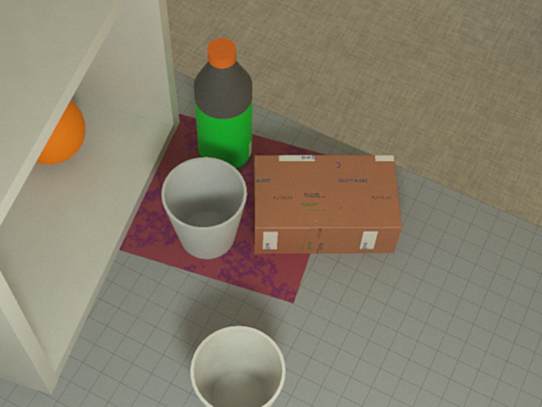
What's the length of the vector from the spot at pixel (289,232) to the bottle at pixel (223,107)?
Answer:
about 0.153 m
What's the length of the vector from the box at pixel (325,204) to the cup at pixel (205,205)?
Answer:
about 0.145 m
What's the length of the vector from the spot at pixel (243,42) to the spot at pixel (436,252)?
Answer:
about 1.313 m
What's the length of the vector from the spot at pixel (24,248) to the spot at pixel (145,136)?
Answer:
about 0.197 m
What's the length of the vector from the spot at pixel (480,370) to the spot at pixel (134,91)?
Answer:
about 0.505 m
